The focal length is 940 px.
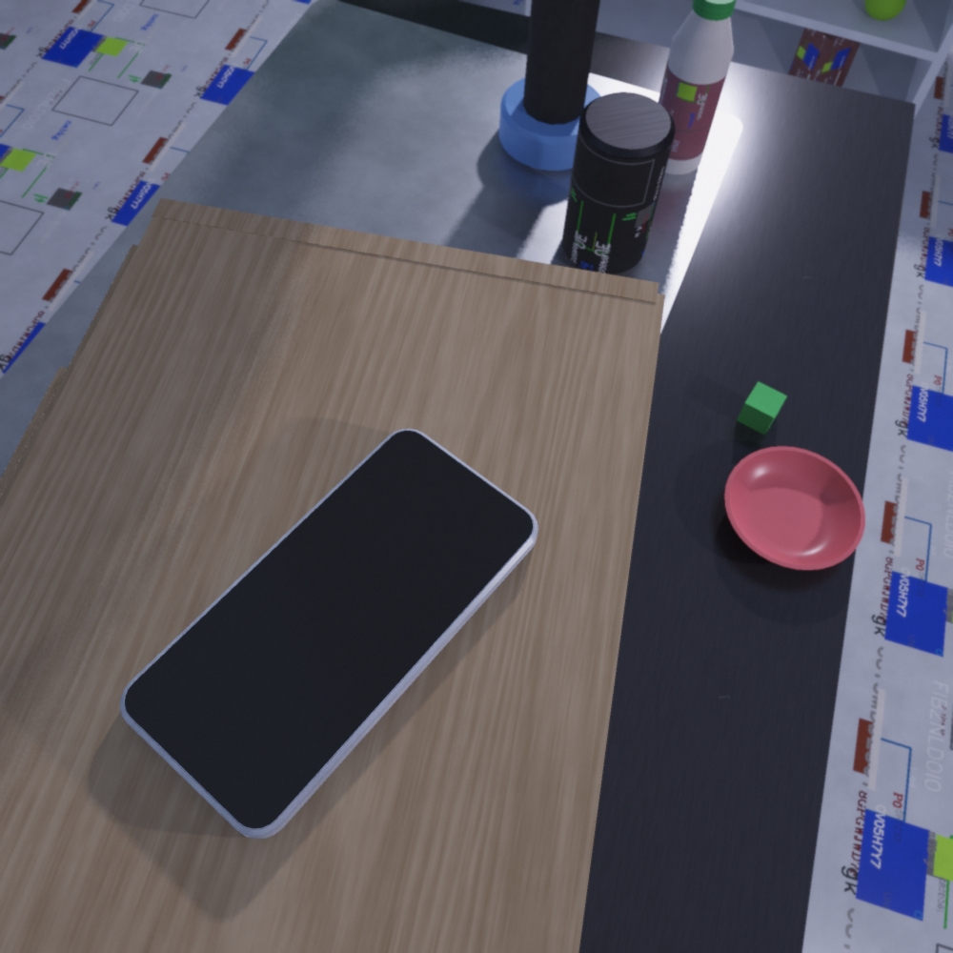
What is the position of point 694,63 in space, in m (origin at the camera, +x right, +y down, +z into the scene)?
(0.163, -0.308, 0.699)

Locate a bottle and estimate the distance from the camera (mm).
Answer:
(697,79), 709 mm

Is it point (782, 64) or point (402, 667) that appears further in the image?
point (782, 64)

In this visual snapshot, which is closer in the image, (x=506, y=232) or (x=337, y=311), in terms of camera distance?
(x=337, y=311)

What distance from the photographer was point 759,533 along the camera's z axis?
617 millimetres

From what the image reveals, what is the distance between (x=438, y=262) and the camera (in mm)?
409

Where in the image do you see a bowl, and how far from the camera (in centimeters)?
[795,508], 62.7 centimeters

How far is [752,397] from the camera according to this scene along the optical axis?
2.131 ft

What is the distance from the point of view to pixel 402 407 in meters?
0.371

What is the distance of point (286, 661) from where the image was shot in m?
0.309

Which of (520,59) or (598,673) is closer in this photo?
(598,673)

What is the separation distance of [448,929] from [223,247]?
0.288 m

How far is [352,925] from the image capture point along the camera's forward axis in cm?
27.8

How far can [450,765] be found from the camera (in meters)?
0.302

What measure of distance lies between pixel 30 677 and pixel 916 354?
162.5 cm

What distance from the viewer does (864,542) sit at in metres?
1.441

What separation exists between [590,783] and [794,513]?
377 millimetres

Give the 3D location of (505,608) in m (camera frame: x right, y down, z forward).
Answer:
(0.010, 0.046, 0.330)

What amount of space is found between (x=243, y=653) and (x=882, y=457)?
4.650 feet
